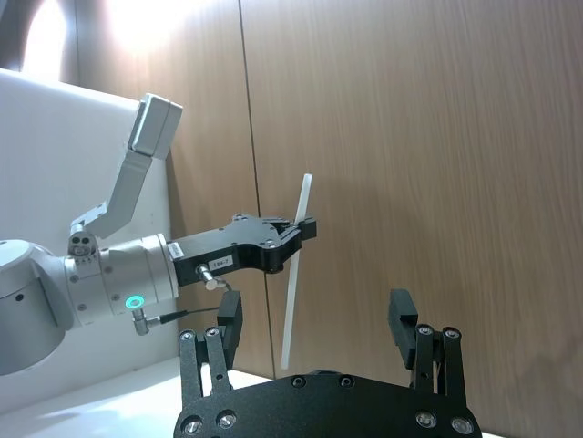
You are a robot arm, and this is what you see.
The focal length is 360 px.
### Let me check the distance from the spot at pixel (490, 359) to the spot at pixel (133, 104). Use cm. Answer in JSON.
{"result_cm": 94.6}

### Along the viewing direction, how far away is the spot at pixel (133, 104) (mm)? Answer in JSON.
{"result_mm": 923}

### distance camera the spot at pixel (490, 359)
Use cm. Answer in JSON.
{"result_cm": 46.7}

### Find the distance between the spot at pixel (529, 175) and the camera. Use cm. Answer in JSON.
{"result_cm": 43.1}

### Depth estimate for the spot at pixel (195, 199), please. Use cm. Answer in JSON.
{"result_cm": 90.9}

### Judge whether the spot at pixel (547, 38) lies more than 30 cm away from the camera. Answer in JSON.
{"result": true}

